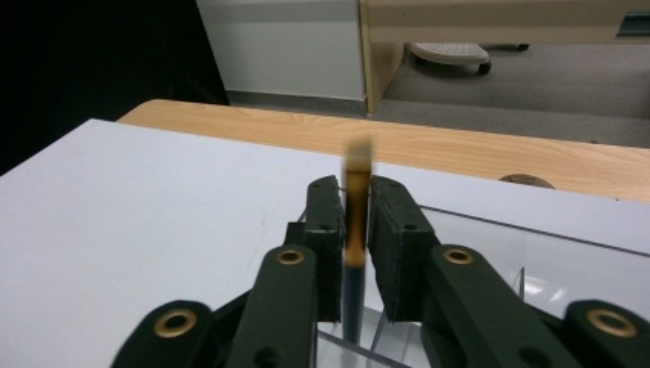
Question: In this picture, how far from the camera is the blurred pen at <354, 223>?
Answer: 0.098 meters from the camera.

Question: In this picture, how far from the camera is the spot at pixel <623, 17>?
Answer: It's roughly 0.988 meters from the lens.

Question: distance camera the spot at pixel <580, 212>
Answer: Close to 0.237 meters.

